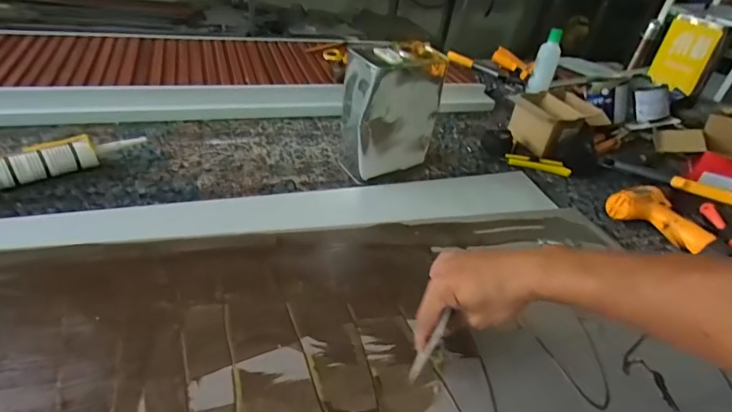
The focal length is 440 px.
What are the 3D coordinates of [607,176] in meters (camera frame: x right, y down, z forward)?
(0.526, -0.065, 0.959)

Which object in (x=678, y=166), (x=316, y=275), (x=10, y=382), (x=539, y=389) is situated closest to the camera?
(x=10, y=382)

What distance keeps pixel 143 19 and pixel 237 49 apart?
4.616 feet

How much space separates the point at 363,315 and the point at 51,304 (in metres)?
0.353

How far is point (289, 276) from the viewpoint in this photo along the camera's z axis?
0.584 metres

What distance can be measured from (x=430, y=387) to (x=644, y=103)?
40.60 inches

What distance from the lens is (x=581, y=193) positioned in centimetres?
90.6

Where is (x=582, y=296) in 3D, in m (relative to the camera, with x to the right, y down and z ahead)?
(0.186, 0.077, 0.377)

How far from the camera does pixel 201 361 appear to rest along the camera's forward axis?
46.2 cm

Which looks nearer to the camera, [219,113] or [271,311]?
[271,311]

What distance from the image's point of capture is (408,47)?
0.808 metres

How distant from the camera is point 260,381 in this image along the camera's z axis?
0.457 metres

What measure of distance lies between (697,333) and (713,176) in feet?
2.724

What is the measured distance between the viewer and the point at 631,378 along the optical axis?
541 millimetres

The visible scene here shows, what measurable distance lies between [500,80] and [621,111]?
0.388m

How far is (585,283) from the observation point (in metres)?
0.375

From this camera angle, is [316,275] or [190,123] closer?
[316,275]

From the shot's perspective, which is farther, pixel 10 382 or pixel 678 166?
pixel 678 166

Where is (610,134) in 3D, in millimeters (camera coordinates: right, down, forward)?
(635, -185, 1141)

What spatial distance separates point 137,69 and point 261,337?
815 millimetres

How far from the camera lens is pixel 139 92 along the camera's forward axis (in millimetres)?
952

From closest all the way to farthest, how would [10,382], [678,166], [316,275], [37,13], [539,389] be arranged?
[10,382] < [539,389] < [316,275] < [678,166] < [37,13]

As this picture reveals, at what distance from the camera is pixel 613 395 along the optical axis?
1.702ft
